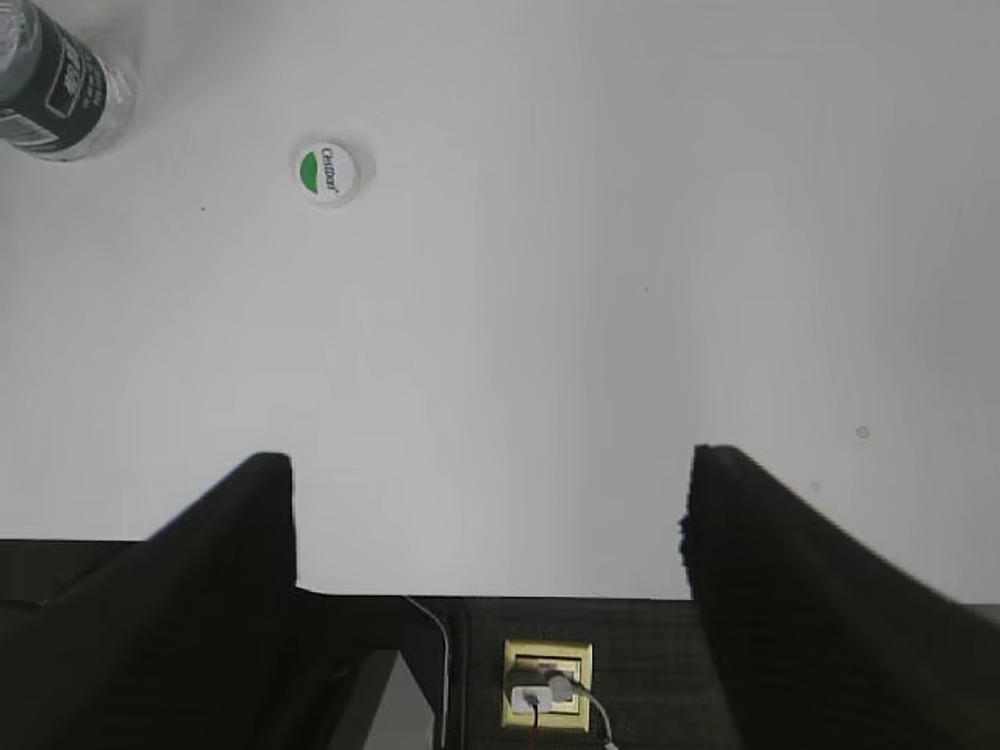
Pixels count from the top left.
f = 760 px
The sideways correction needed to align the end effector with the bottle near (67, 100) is 18.4 cm left.
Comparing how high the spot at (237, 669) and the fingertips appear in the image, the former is lower.
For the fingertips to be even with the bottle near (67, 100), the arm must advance 26.1 cm.
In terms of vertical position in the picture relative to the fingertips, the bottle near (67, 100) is further up.
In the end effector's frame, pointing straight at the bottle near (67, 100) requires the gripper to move up.
